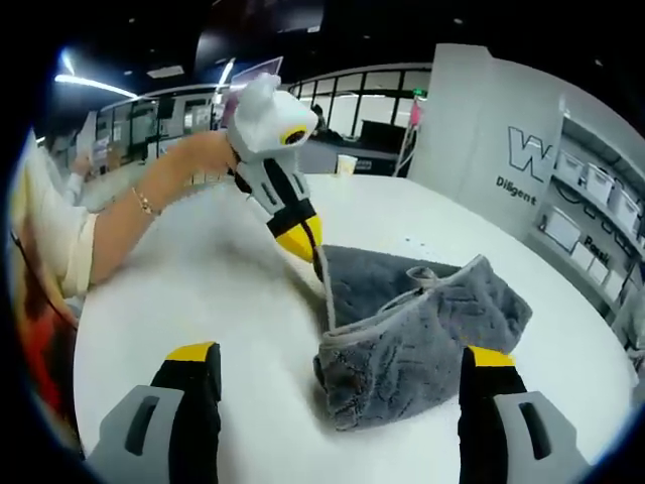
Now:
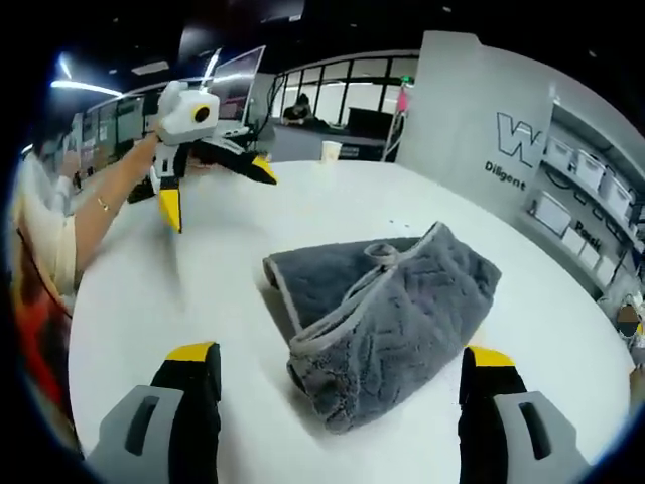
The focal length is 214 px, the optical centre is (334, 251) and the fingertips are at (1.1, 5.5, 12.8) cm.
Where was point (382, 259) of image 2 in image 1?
[422, 282]
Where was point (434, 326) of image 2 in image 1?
[457, 351]
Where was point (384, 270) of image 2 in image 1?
[422, 292]
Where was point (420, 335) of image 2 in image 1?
[442, 357]
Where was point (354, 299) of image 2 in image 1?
[387, 312]
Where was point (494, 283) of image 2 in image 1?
[524, 321]
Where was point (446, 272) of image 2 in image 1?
[478, 303]
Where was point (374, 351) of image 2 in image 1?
[395, 360]
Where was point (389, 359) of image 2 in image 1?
[407, 371]
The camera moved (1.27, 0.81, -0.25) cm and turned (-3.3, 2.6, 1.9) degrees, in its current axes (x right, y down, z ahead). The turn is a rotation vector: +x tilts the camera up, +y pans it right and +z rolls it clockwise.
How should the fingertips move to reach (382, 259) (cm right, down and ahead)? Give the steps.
Same point in image 1: (422, 282)
Lens distortion: too large to triangulate
Depth by eye ≈ 20.3 cm
Right of the camera ≈ 4.7 cm
Down from the camera ≈ 0.8 cm
From the fingertips = (right, down, depth) - fingertips = (4.7, 0.8, 20.3) - (1.1, 5.5, 12.8) = (3.6, -4.7, 7.5) cm
Is that point where the fingertips would close? no
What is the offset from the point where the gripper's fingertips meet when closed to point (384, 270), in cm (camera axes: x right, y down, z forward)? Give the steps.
Same point in image 1: (422, 292)
Lens distortion: too large to triangulate
Depth by eye ≈ 19.4 cm
Right of the camera ≈ 4.7 cm
Down from the camera ≈ 1.8 cm
From the fingertips = (right, down, depth) - fingertips = (4.7, 1.8, 19.4) - (1.1, 5.5, 12.8) = (3.6, -3.7, 6.6) cm
Is that point where the fingertips would close? no
